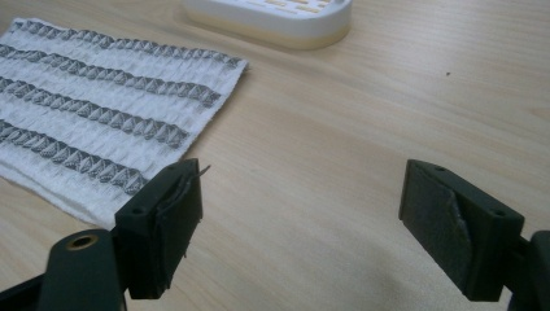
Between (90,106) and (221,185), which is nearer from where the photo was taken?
(221,185)

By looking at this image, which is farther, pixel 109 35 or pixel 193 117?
pixel 109 35

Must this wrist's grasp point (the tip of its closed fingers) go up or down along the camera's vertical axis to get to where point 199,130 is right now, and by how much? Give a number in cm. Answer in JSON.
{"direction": "up", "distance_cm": 2.2}

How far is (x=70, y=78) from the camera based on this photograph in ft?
0.76

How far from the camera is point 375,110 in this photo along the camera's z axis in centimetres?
17.0

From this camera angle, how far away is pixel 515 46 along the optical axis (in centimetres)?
18.3

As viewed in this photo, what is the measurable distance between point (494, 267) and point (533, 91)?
150 millimetres

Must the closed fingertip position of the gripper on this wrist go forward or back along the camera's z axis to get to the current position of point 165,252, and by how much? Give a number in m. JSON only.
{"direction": "back", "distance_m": 0.046}

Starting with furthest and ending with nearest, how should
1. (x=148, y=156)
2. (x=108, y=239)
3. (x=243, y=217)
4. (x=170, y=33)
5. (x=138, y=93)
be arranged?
(x=170, y=33)
(x=138, y=93)
(x=148, y=156)
(x=243, y=217)
(x=108, y=239)

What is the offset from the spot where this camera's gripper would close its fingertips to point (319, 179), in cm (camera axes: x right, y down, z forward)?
(1.5, 0.6, 3.6)

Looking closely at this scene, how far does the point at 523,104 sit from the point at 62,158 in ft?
0.91

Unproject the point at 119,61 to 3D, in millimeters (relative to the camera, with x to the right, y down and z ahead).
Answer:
(-130, -79, 236)

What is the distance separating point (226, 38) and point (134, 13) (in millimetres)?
124

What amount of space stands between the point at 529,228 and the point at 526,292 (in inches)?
3.21

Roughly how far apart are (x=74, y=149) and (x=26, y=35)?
19.3 centimetres

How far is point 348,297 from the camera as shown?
115 mm

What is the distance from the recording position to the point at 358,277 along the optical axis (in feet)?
0.39

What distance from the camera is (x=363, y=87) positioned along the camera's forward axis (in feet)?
0.60

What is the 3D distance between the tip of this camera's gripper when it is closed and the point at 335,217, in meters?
0.04

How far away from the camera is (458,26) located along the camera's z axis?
204mm

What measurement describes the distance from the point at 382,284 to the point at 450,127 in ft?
0.31

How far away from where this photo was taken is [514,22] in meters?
0.20

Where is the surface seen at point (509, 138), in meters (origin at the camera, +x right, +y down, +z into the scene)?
(0.121, -0.009, 0.145)

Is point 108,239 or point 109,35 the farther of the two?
point 109,35

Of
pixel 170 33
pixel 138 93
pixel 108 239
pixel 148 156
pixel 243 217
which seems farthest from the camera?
pixel 170 33

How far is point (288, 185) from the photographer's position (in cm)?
14.9

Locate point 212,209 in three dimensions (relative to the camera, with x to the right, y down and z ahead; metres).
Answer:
(-0.033, 0.028, 0.147)
